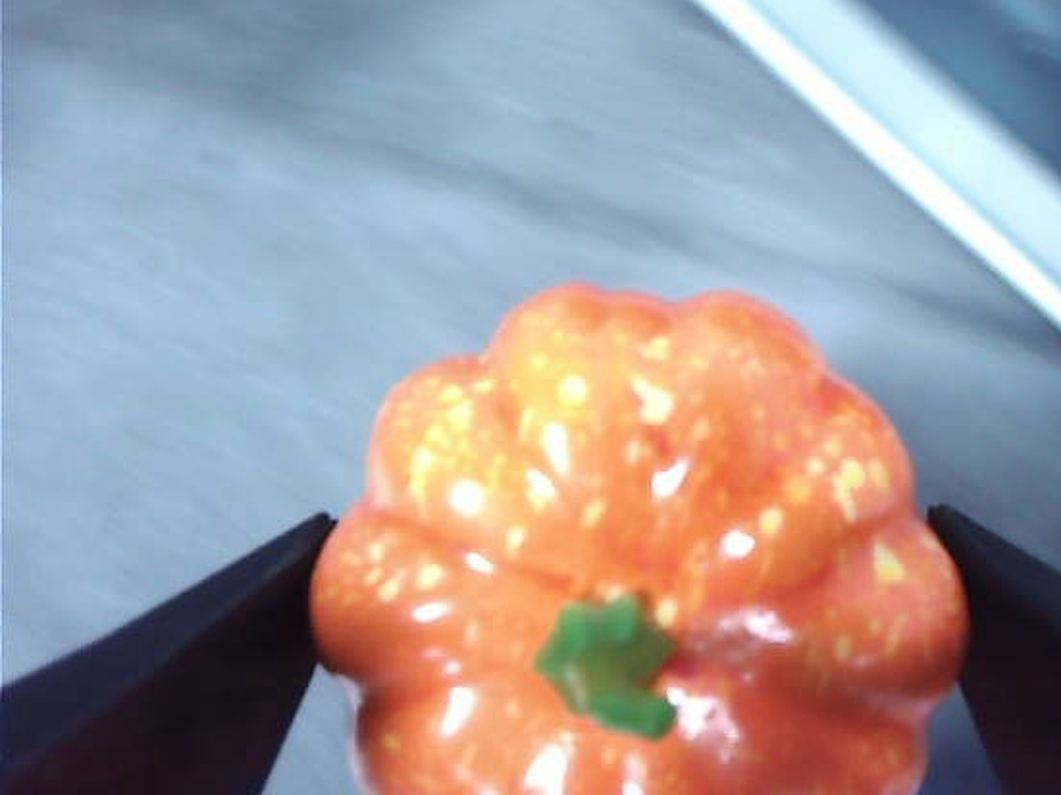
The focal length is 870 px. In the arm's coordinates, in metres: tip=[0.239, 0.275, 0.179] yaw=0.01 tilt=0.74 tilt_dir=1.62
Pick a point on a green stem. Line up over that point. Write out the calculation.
Green stem: pixel (609, 661)
Spot straight below the gripper: (638, 539)
Offset right in the picture: about -0.003 m
Offset up in the picture: about -0.016 m
Picture right, in the arm's axes = (cos(yaw), sin(yaw)) = (cos(0.01), sin(0.01)) = (1.000, 0.010)
Picture up, in the arm's axes = (-sin(yaw), cos(yaw)) = (-0.010, 1.000)
Move = offset right * picture right + offset up * picture up = -0.003 * (1.000, 0.010) + (-0.016) * (-0.010, 1.000) = (-0.003, -0.016) m
Goal = tip + move = (0.239, 0.275) + (-0.003, -0.016) = (0.236, 0.259) m
Length of the move = sqrt((-0.003)^2 + (-0.016)^2) = 0.016 m
Lined up before moving (within 0.02 m)? 0.016 < 0.02, so yes
